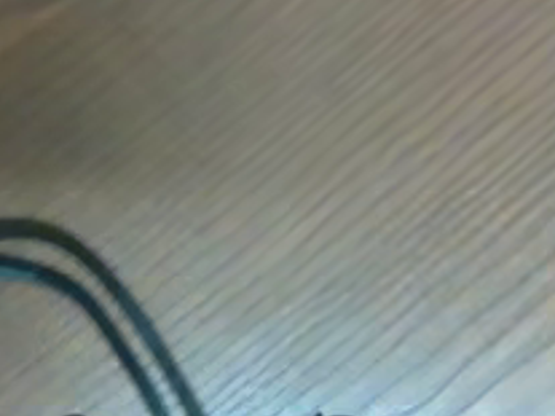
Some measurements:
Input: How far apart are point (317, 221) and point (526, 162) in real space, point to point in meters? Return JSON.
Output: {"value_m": 0.068}
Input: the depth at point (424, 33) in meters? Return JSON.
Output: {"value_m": 0.271}
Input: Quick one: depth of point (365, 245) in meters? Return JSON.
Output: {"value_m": 0.262}
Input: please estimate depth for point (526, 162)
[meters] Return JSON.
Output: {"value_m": 0.273}
